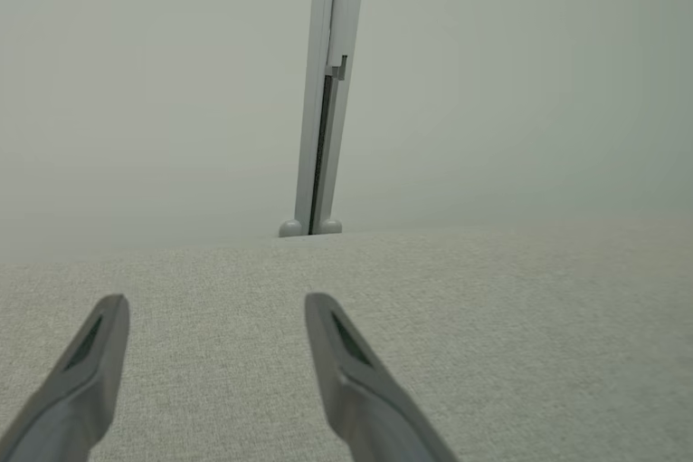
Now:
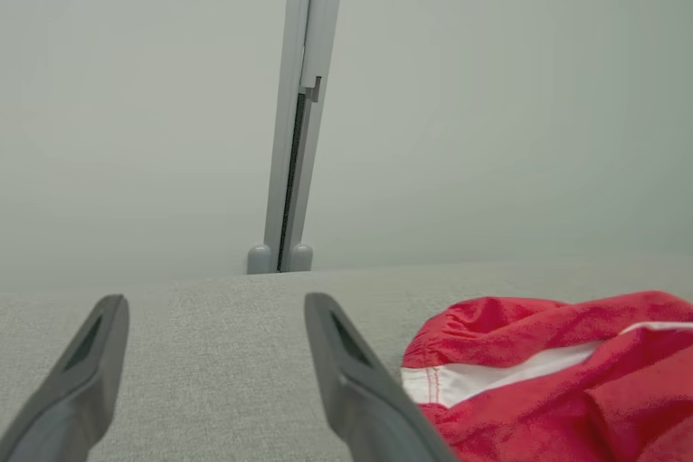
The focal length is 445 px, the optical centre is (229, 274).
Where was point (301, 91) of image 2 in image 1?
[328, 71]
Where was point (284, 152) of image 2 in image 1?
[313, 130]
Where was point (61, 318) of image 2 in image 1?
[122, 269]
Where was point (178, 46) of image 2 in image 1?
[212, 32]
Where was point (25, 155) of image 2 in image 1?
[74, 140]
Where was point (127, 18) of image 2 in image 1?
[165, 8]
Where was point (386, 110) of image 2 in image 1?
[411, 86]
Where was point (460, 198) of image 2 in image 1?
[486, 170]
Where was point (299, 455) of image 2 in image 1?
hidden
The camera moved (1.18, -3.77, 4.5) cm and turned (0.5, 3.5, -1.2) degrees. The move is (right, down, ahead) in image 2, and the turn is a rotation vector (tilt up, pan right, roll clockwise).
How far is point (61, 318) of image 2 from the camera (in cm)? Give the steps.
Same point in image 1: (122, 269)
Lens distortion: small
Corrected for the turn = (122, 269) rotated by (-0.5, -3.5, 1.2) degrees = (93, 270)
Disparity in y = 270 - 318 = -48 px
Pixels from centre = 270 - 274 = -4 px
Depth = (focal length · move down - pixels from centre · move ahead) / disparity = (445 · (-3.77) - (-4) · 4.5) / (-48) = (-1677.65 - (-18)) / (-48) = -1659.65 / (-48) = 34.6 cm
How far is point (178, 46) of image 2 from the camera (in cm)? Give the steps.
Same point in image 1: (212, 32)
Lens distortion: small
Corrected for the turn = (212, 32) rotated by (-0.5, -3.5, 1.2) degrees = (190, 36)
Disparity in x = 190 - 178 = 12 px
Pixels from centre = 190 - 229 = -39 px
Depth = (focal length · move right - pixels from centre · move ahead) / disparity = (445 · 1.18 - (-39) · 4.5) / 12 = (525.1 - (-175.5)) / 12 = 700.6 / 12 = 58.4 cm
